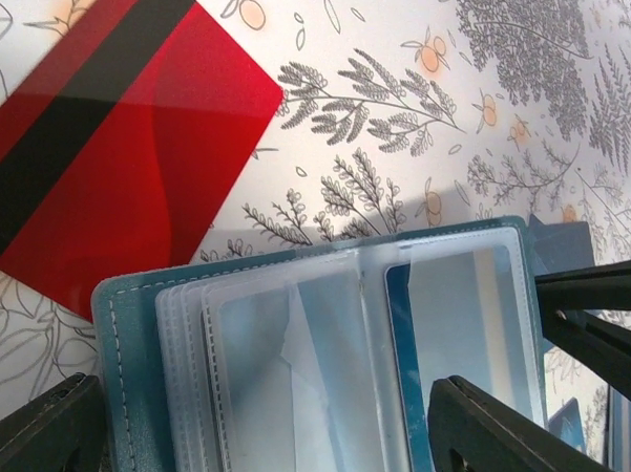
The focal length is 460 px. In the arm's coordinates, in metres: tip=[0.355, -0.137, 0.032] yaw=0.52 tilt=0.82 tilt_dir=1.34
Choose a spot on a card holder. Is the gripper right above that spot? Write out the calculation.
Card holder: at (263, 365)
Spot straight below the gripper: (260, 399)
Gap right in the picture ~ 0.001 m
Gap up in the picture ~ 0.008 m
Picture right, in the arm's axes = (cos(yaw), sin(yaw)) = (cos(0.52), sin(0.52)) = (0.868, 0.497)
Picture up, in the arm's axes = (-sin(yaw), cos(yaw)) = (-0.497, 0.868)
Move = gap right * picture right + gap up * picture up = 0.001 * (0.868, 0.497) + 0.008 * (-0.497, 0.868) = (-0.003, 0.007) m
New position = tip + move = (0.355, -0.137) + (-0.003, 0.007) = (0.352, -0.130) m
Distance to move = sqrt((-0.003)**2 + 0.007**2) = 0.008 m
Lined up (within 0.02 m)? 0.008 < 0.02, so yes
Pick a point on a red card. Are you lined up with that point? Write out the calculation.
Red card: at (77, 196)
Spot straight below the gripper: (260, 399)
Gap right in the picture ~ -0.034 m
Gap up in the picture ~ 0.045 m
Picture right, in the arm's axes = (cos(yaw), sin(yaw)) = (cos(0.52), sin(0.52)) = (0.868, 0.497)
Picture up, in the arm's axes = (-sin(yaw), cos(yaw)) = (-0.497, 0.868)
Move = gap right * picture right + gap up * picture up = -0.034 * (0.868, 0.497) + 0.045 * (-0.497, 0.868) = (-0.052, 0.022) m
New position = tip + move = (0.355, -0.137) + (-0.052, 0.022) = (0.303, -0.115) m
Distance to move = sqrt((-0.052)**2 + 0.022**2) = 0.056 m
Lined up (within 0.02 m)? 0.056 >= 0.02, so no
